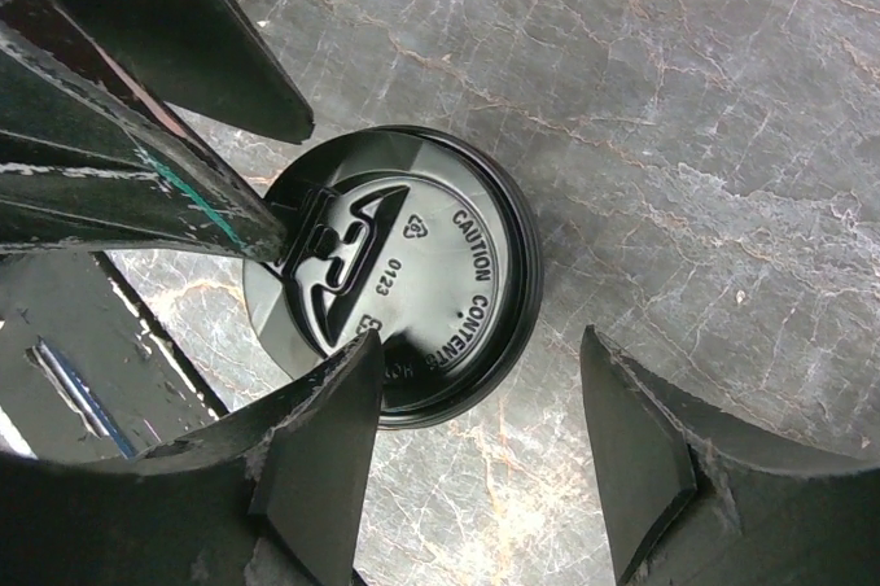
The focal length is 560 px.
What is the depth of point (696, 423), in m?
0.09
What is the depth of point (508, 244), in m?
0.15
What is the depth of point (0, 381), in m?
0.34
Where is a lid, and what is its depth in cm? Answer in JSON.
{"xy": [411, 262], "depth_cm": 15.4}
